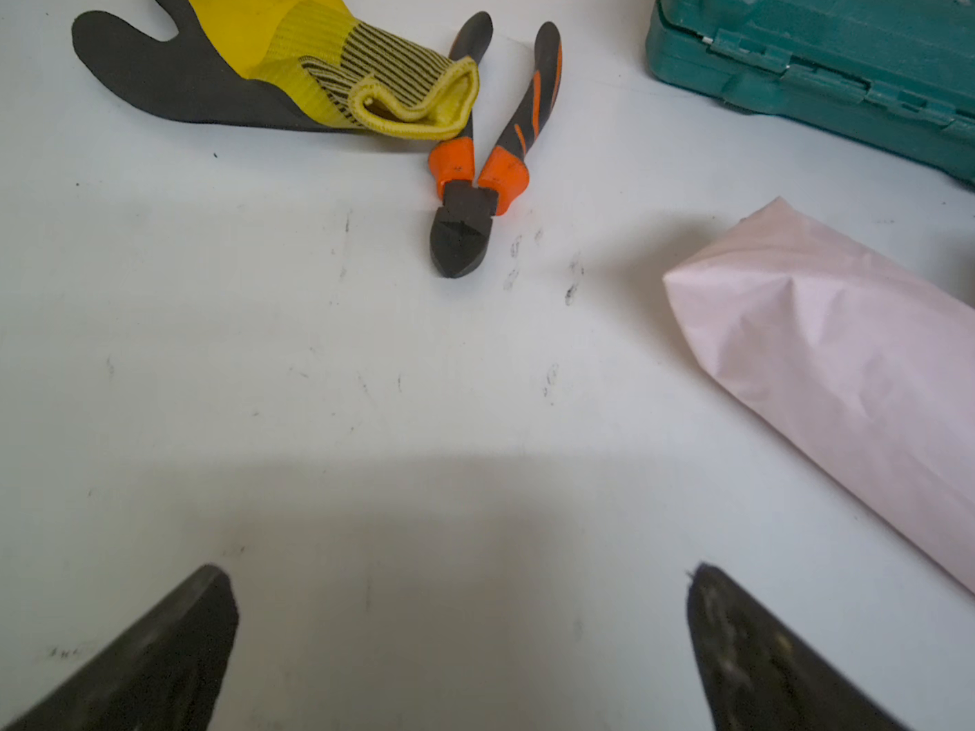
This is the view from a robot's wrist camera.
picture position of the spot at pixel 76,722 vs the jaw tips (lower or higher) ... lower
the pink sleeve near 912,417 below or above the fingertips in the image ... above
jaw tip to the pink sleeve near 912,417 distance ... 5.0 in
